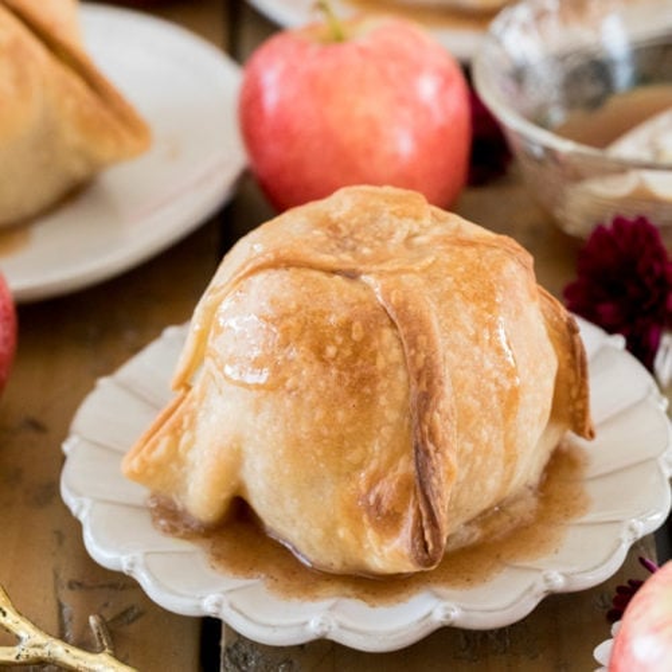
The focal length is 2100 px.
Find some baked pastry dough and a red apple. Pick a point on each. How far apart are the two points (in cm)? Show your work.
Baked pastry dough: pixel (366, 381), depth ≈ 50.7 cm
Red apple: pixel (355, 110), depth ≈ 65.3 cm
Offset in the image plane ≈ 8.1 cm
Depth offset = 65.3 - 50.7 = 14.6 cm
Total distance = √(offset in the image plane² + depth offset²) = √(8.1² + 14.6²) = 16.7 cm
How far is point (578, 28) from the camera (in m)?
0.729
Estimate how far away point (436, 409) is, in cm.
50.2
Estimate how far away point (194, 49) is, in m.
0.760
